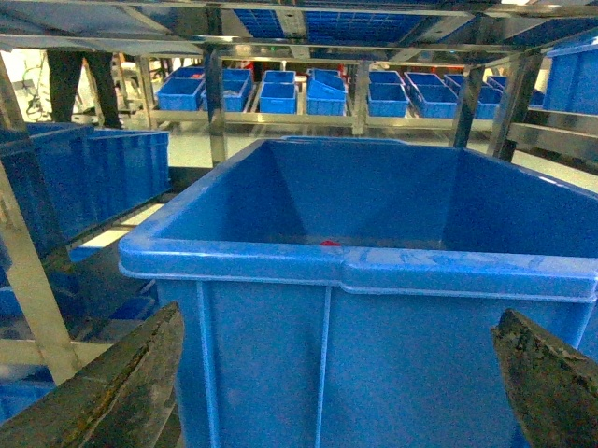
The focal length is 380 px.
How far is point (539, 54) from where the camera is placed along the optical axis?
79.3cm

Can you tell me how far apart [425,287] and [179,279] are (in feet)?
0.406

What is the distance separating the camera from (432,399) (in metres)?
0.219

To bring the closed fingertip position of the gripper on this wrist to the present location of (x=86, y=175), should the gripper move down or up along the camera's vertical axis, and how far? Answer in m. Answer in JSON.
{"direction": "up", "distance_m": 0.123}

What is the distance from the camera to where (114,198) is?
78.2 centimetres

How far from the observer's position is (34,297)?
0.358 meters

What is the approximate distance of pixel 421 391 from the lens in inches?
8.56

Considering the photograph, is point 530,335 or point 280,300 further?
point 280,300

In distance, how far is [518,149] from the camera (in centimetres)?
89.9

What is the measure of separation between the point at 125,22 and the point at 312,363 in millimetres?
638

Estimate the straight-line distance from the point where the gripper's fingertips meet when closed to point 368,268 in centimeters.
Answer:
8.0

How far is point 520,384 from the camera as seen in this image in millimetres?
88

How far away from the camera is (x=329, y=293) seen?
0.191m

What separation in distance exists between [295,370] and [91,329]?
29.1 centimetres

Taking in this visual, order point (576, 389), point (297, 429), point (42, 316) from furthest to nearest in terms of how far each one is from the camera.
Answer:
point (42, 316) → point (297, 429) → point (576, 389)

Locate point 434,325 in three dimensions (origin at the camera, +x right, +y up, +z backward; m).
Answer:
(0.068, -0.049, -0.197)

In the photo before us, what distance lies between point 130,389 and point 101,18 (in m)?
0.660

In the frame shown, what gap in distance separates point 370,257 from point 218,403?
135 millimetres

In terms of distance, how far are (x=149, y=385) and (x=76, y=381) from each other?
15 millimetres

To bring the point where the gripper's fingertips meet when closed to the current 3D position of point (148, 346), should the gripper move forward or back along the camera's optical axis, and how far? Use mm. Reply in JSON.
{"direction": "back", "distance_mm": 22}

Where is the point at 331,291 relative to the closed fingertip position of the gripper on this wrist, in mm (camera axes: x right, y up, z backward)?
(4, -8, -90)

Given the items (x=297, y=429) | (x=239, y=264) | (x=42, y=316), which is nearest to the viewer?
(x=239, y=264)

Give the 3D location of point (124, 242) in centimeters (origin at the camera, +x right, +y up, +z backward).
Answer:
(-9.5, -0.5, -19.7)

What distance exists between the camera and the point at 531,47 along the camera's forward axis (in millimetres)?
754

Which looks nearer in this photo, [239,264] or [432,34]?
[239,264]

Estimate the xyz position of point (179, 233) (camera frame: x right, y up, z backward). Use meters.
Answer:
(-0.081, -0.001, -0.241)
